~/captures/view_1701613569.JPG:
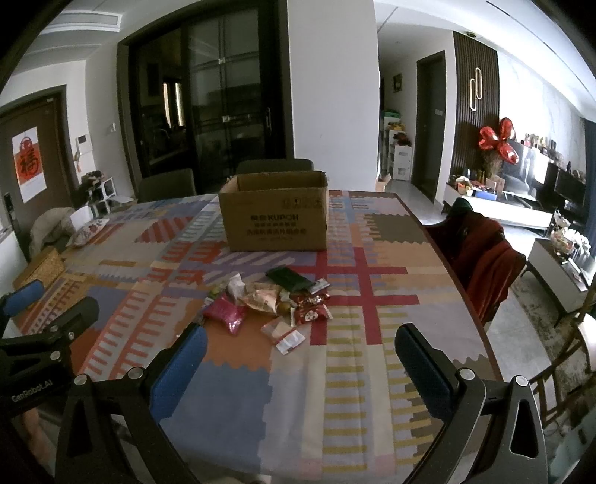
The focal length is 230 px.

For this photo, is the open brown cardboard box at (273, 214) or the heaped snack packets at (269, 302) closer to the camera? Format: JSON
{"value": "heaped snack packets"}
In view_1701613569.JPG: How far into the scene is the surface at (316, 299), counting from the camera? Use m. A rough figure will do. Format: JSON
{"value_m": 0.38}
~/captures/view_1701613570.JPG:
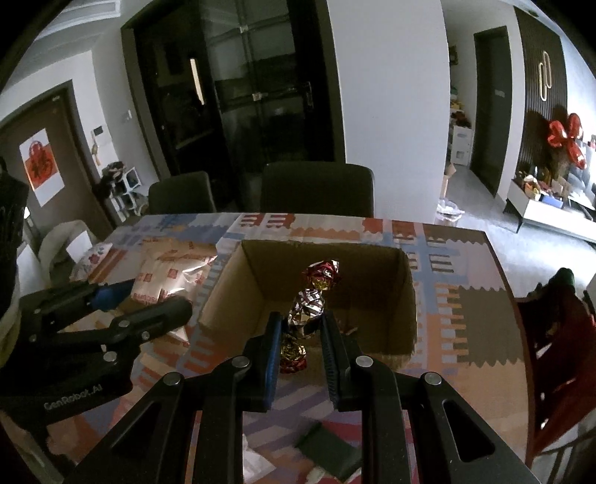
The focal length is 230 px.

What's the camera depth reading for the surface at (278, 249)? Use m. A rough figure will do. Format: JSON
{"value_m": 0.32}
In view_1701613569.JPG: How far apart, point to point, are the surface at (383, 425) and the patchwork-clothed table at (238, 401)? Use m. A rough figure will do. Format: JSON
{"value_m": 0.19}
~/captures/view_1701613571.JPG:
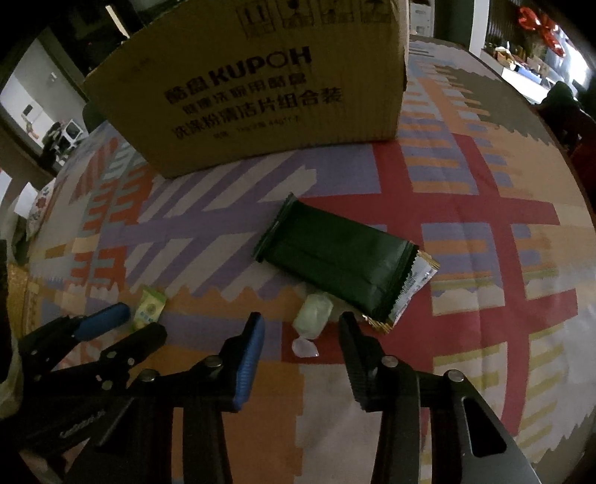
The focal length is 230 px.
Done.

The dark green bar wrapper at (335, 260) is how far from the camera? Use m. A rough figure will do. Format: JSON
{"value_m": 0.13}
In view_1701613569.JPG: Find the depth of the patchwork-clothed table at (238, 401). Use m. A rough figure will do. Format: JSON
{"value_m": 0.25}
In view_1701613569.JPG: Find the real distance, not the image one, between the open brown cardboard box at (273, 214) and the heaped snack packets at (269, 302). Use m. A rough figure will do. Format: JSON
{"value_m": 0.19}
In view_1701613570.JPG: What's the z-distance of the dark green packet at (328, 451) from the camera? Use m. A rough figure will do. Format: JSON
{"value_m": 0.21}
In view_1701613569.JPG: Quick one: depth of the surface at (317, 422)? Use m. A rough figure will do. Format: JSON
{"value_m": 0.23}
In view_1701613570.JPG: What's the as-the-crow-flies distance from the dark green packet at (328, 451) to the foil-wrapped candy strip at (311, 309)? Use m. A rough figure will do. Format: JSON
{"value_m": 0.25}
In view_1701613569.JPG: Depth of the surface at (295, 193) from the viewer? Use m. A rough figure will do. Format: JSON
{"value_m": 0.44}
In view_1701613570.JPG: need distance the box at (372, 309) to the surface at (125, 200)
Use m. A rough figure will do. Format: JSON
{"value_m": 2.29}
